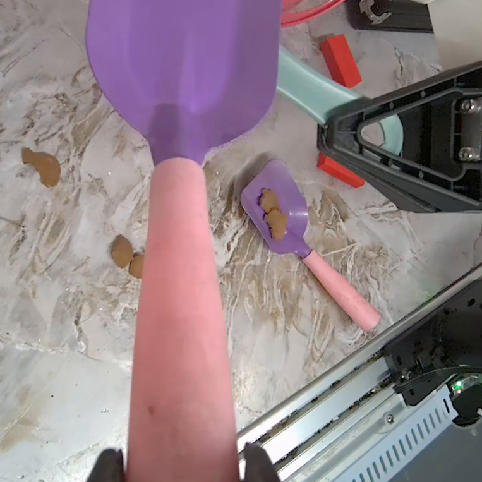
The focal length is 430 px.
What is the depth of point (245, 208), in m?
0.431
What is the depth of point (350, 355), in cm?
47.8
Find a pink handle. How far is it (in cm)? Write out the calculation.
Location: (350, 299)
Edges: (307, 256), (375, 326)
Size in the image = √((375 - 307)² + (326 - 256)²) = 98 px
Physical size ≈ 10.0 cm
Distance = focal length · physical size / size in the image = 430 · 10.0 / 98 = 43.9 cm
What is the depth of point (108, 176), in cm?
40.5
